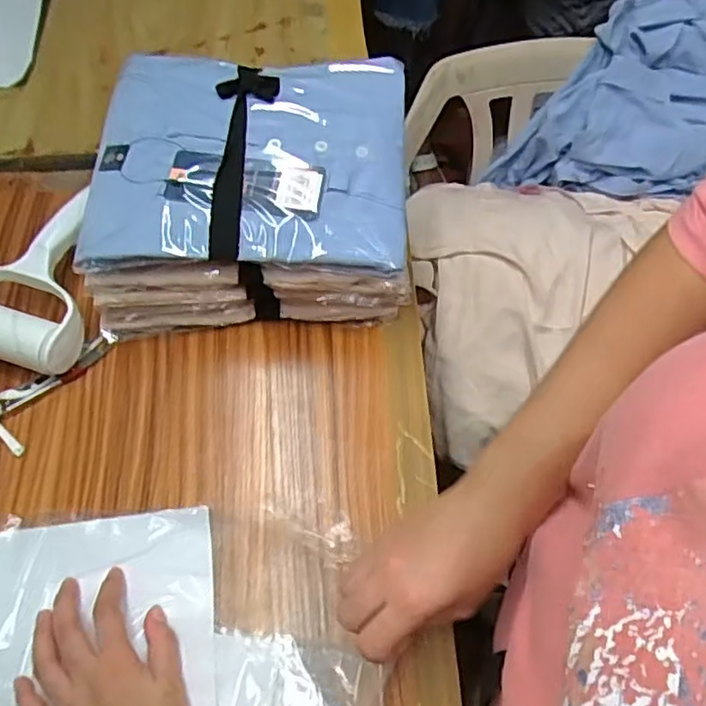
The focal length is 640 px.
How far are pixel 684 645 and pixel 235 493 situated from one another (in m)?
0.352

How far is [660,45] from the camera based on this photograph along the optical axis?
34.85 inches

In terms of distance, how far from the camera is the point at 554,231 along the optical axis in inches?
31.24

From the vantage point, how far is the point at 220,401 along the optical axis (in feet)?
1.747

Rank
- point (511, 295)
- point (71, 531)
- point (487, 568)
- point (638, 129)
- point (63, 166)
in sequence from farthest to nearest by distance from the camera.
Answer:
point (638, 129) → point (511, 295) → point (63, 166) → point (71, 531) → point (487, 568)

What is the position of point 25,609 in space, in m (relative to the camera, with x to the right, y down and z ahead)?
(-0.233, 0.183, 0.456)

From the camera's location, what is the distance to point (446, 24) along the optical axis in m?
1.275

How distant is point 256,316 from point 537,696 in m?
0.366

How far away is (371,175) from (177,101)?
178 millimetres

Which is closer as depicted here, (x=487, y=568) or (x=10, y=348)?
(x=487, y=568)

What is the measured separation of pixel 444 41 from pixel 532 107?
455mm

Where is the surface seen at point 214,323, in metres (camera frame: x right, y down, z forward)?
(-0.120, -0.026, 0.554)

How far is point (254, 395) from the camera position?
1.757 feet

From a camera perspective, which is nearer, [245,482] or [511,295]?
[245,482]

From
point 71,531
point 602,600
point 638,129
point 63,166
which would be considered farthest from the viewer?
point 638,129

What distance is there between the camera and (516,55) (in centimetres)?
87.5

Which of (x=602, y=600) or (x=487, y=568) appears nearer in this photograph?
(x=602, y=600)

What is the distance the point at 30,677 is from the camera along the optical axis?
16.92 inches

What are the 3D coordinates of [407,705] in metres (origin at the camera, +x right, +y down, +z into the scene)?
(0.036, 0.231, 0.420)

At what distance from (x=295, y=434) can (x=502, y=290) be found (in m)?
0.363

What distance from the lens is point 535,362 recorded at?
77.2 cm

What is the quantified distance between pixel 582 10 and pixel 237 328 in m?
1.239

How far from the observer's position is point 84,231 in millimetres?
497
